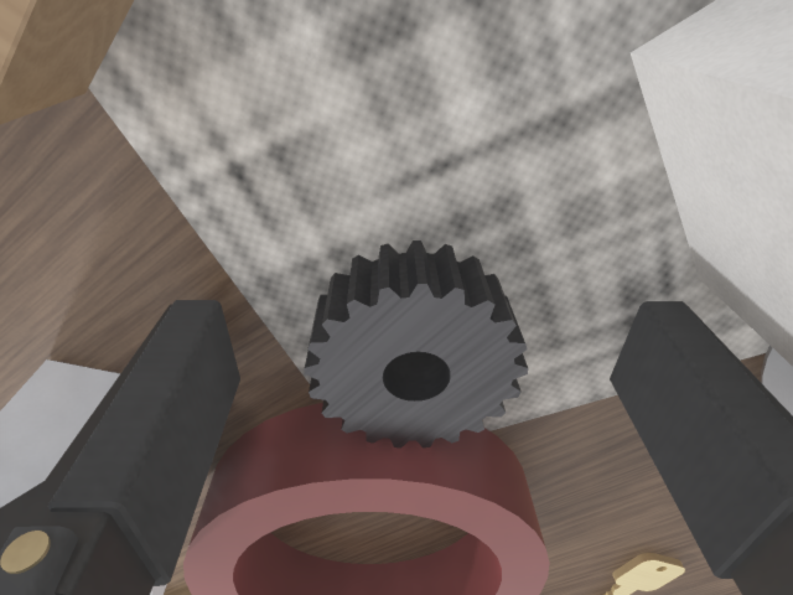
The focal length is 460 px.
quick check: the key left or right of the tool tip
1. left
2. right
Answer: 2
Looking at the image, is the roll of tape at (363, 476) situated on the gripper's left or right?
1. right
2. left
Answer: 2
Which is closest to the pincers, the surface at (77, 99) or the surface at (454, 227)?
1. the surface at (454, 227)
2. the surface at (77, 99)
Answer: 1
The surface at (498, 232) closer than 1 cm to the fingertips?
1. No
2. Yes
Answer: 1
